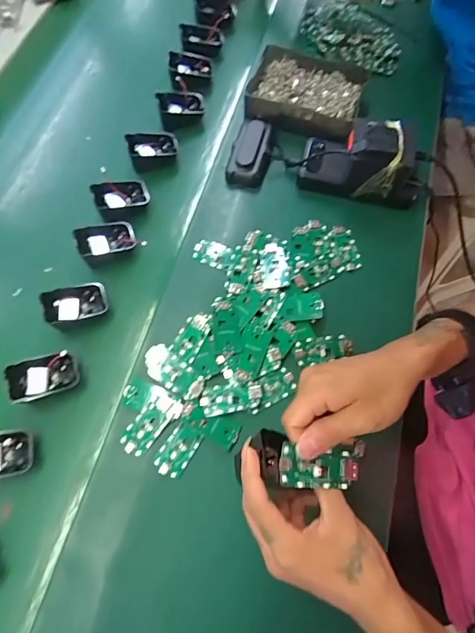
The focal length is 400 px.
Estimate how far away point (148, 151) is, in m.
0.547
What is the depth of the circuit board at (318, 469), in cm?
32.4
